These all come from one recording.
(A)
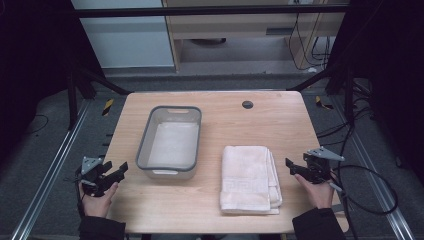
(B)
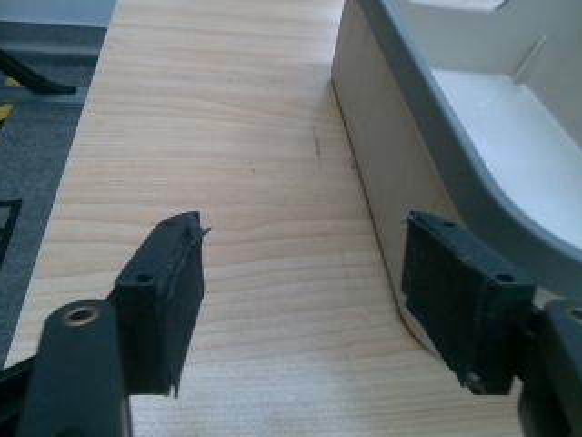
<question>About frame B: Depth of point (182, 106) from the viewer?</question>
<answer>I'd say 0.262 m.</answer>
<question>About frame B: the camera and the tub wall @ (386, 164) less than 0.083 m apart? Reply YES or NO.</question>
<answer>NO.</answer>
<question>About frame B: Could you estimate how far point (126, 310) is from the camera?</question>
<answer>About 0.069 m.</answer>
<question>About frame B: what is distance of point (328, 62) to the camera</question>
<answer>It's 0.331 m away.</answer>
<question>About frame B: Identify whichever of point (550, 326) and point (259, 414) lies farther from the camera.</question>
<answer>Point (259, 414), it's more distant.</answer>
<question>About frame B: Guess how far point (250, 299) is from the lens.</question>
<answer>That's 0.180 m.</answer>
